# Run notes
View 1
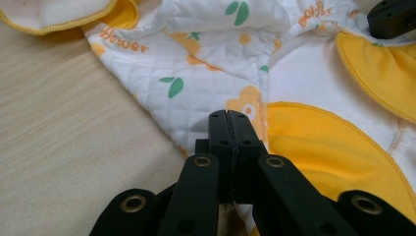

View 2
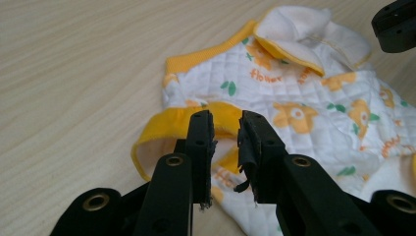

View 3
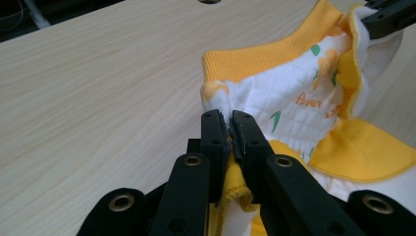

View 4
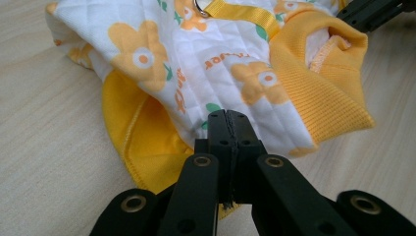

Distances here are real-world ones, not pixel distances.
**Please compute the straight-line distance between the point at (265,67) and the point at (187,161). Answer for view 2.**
Approx. 13.5 centimetres.

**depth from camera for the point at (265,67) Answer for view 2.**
Approx. 18.0 centimetres.

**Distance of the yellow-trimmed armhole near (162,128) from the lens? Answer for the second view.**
Approx. 12.2 centimetres.

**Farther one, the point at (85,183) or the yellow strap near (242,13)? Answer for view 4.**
The yellow strap near (242,13).

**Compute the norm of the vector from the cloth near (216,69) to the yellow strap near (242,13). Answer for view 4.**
Approx. 6.3 centimetres.

